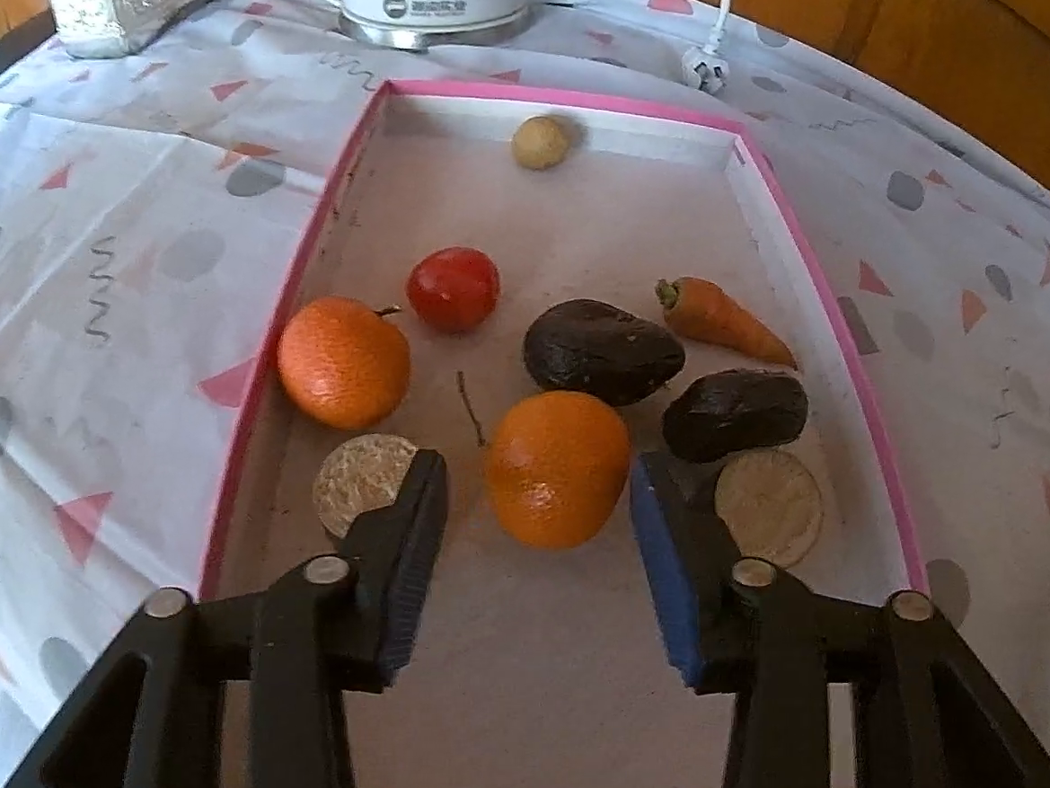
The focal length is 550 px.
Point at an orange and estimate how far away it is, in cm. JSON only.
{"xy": [558, 456], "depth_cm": 10.9}
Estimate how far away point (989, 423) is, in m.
0.205
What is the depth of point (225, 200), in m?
0.223
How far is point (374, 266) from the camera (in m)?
0.204
